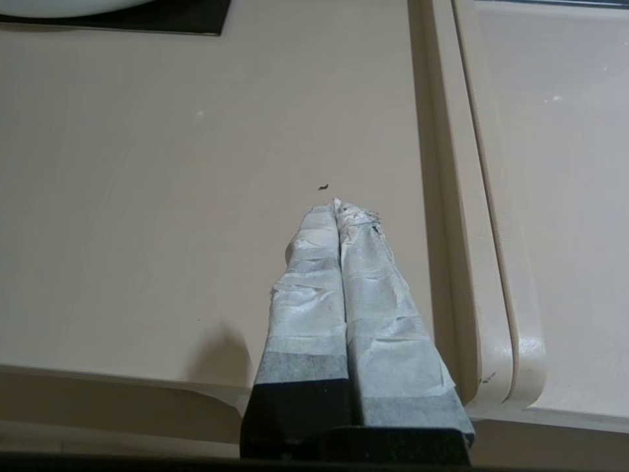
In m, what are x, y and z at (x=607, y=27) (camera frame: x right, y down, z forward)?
(0.237, -0.169, 0.345)

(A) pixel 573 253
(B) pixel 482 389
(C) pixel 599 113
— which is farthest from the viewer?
(C) pixel 599 113

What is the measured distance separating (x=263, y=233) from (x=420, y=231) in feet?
0.31

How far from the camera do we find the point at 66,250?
0.24 m

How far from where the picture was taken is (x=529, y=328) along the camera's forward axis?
18.9cm

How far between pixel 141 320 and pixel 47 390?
60mm

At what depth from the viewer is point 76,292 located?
0.23 meters

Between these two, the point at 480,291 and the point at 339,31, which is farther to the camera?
the point at 339,31

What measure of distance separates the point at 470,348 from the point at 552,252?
3.62 inches

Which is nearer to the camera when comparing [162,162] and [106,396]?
[106,396]

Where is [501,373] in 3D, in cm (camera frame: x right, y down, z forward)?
(8.1, 6.0, 18.3)

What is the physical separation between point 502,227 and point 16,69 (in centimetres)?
36.5

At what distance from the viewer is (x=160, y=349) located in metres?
0.21

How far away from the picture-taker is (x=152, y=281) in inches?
9.23

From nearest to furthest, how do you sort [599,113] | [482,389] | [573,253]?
[482,389] → [573,253] → [599,113]

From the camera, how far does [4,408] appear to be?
0.22m

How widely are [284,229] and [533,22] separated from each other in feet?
0.91

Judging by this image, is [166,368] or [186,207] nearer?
[166,368]

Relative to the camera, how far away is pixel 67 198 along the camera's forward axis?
0.26 m

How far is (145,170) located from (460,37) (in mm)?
238

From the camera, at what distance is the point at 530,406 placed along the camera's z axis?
0.20m

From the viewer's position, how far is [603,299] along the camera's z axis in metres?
0.23

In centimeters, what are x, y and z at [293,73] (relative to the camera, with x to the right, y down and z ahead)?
(-1.7, -12.4, 32.2)
